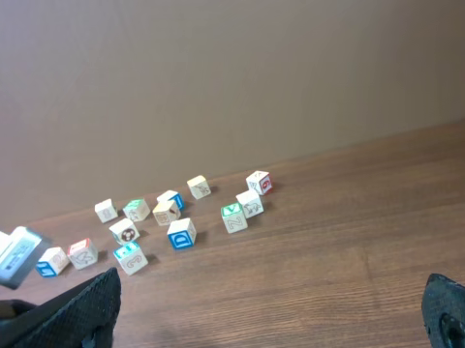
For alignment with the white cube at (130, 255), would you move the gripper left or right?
Relative to my fingers, the white cube at (130, 255) is on my left.
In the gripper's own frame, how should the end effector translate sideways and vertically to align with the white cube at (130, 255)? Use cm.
In the tool frame, pointing the fingers straight at the white cube at (130, 255) calls for a shift of 19.3 cm to the left and 20.5 cm down.
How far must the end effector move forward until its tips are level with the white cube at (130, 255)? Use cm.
In the gripper's forward direction, the gap from the tips to the white cube at (130, 255) measures 26.5 cm.
